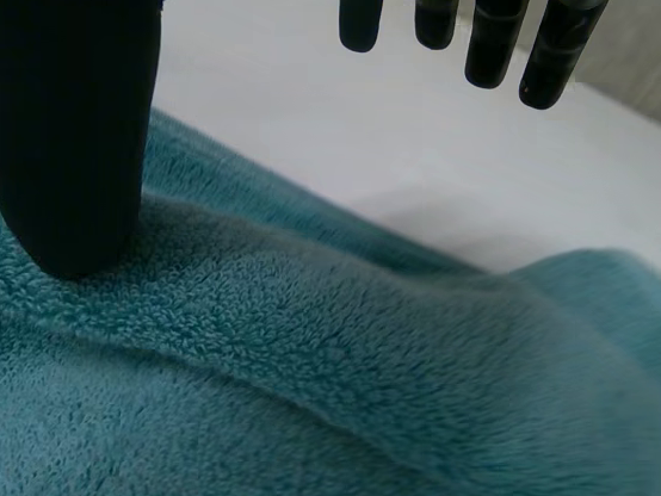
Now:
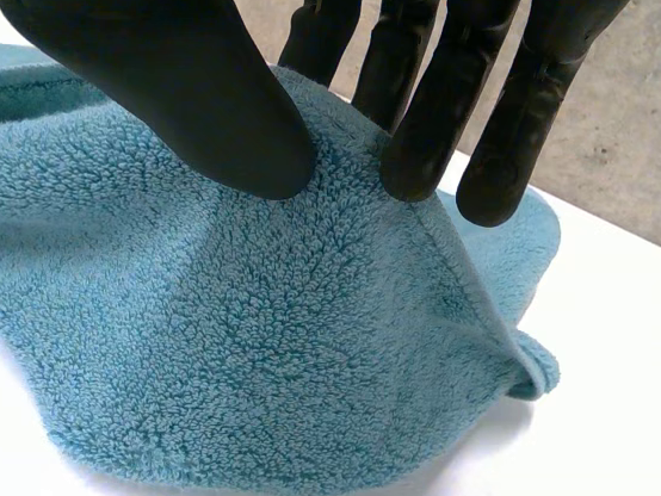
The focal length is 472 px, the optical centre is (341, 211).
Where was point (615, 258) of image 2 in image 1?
out of view
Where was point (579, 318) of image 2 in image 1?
out of view
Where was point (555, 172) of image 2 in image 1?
out of view
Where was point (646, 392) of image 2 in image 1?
out of view
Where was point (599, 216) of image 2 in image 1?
out of view
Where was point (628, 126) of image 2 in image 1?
out of view
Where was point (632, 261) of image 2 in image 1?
out of view
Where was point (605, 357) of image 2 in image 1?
out of view
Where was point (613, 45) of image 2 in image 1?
out of view
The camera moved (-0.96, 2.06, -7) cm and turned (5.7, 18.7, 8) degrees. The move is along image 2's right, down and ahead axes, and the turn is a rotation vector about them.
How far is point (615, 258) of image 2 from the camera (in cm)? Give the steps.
Match in image 1: out of view, so can't triangulate
Depth by eye ~ 52.4 cm
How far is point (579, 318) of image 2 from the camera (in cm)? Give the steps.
Match in image 1: out of view, so can't triangulate
Depth by eye ~ 42.5 cm
